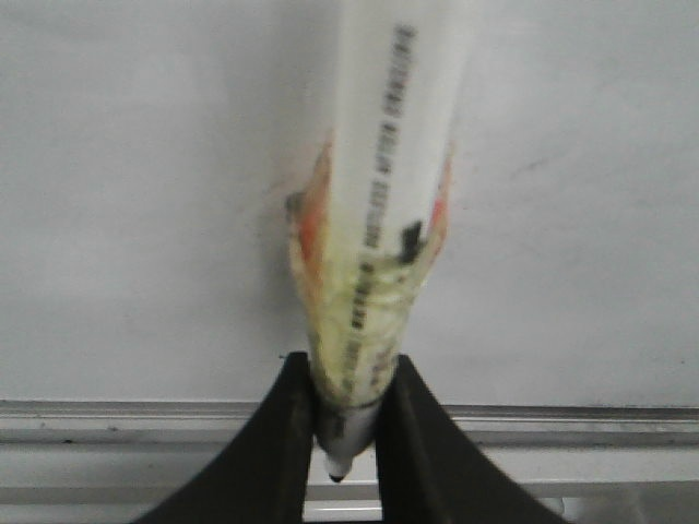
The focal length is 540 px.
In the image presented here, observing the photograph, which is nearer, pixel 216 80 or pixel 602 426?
pixel 216 80

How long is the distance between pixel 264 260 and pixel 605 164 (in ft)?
0.22

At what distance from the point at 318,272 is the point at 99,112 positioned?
42 mm

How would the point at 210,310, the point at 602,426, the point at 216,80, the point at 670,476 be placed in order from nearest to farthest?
the point at 216,80 → the point at 210,310 → the point at 602,426 → the point at 670,476

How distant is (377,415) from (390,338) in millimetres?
20

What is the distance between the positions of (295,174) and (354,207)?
0.84 inches

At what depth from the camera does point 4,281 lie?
0.11m

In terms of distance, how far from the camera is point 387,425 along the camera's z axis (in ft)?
0.32

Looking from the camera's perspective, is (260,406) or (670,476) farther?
(670,476)

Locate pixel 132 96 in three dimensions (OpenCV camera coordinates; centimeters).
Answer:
(-3.3, -2.2, 8.2)

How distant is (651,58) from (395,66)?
4.1 cm

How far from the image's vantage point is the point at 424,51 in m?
0.07

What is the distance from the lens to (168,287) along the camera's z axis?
0.12m

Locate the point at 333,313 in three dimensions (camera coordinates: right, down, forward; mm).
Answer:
(-3, 12, 85)

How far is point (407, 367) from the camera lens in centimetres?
10.7

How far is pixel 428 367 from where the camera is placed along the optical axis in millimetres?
146

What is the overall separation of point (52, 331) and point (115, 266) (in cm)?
3.0

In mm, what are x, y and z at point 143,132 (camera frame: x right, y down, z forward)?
(-33, -17, 86)

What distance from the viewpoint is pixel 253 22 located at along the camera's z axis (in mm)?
74

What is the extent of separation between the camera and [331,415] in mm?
98

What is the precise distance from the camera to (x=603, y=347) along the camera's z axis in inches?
5.64

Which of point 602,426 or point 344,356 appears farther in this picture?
point 602,426

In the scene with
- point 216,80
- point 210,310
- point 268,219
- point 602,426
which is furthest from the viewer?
point 602,426
